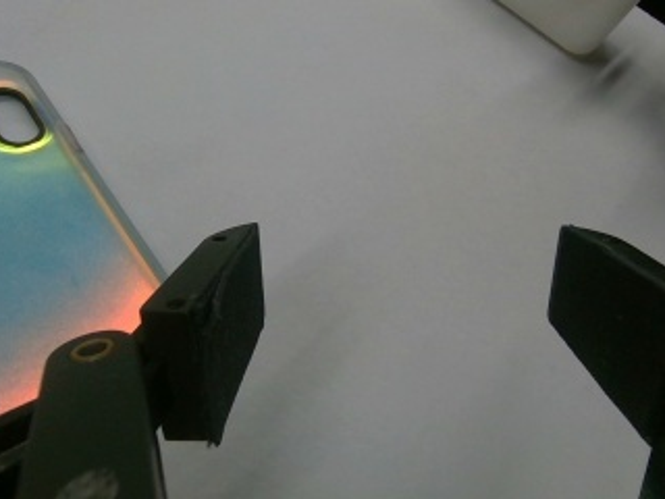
Could you estimate how far the case near <15, 260> is from the camera?
approx. 154 mm
Could you estimate how far the surface at <533, 148> is from the camera?
approx. 271 mm
Could you estimate how far the surface at <647, 244> is from the camera?
approx. 254 mm
Could you estimate how far the surface at <655, 423> is from the camera?
approx. 72 mm
Could you estimate how far the surface at <167, 177> is from the camera?
approx. 188 mm
